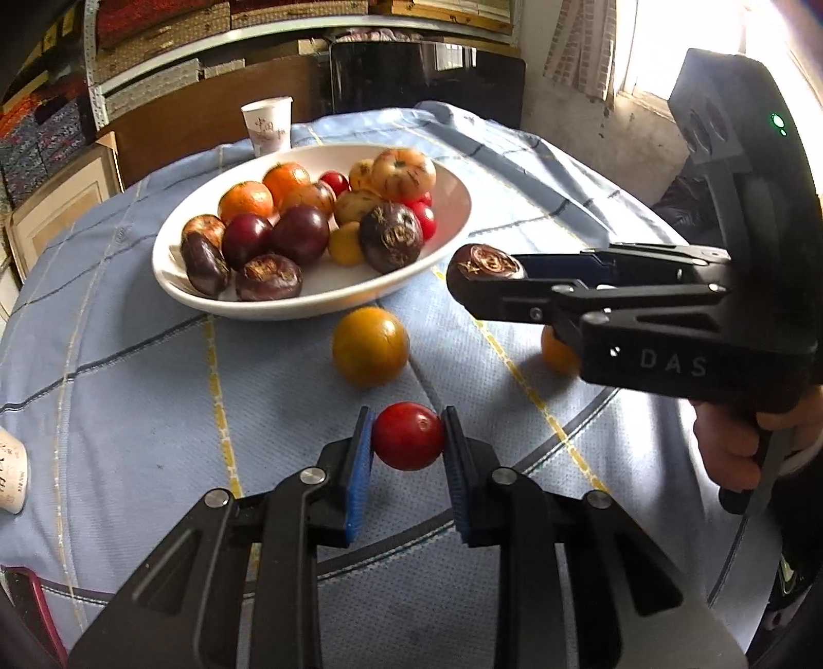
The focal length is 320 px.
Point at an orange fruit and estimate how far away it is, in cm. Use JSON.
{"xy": [370, 345], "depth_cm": 14.0}
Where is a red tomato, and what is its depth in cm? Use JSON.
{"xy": [407, 433], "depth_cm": 10.6}
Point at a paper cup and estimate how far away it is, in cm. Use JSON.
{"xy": [267, 119], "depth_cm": 31.8}
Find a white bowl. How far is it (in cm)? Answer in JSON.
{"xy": [355, 288], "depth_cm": 14.9}
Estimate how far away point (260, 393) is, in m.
0.153
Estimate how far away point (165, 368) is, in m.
0.157
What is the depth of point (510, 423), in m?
0.152
